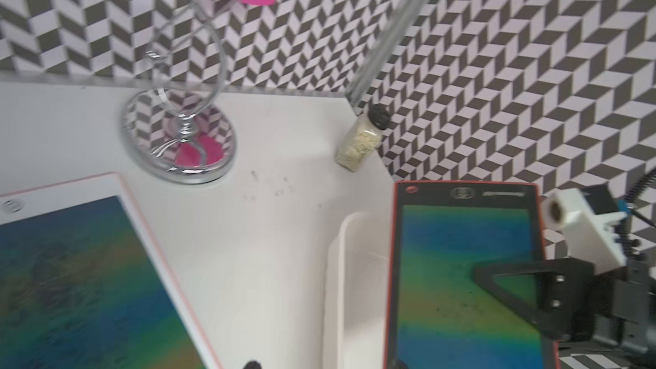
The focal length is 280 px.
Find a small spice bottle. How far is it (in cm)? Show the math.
Pixel: (364, 137)
Edge pixels: (351, 128), (377, 146)
Apparent size = √((377 − 351)² + (146 − 128)²) = 32 px
True size ≈ 5.6 cm
Depth = focal length × true size ÷ apparent size = 280 × 5.6 ÷ 32 = 49.0 cm
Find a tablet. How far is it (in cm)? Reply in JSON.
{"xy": [49, 353], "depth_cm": 24.4}
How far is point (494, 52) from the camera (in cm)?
48.1
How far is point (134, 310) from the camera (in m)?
0.29
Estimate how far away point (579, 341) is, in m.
0.20
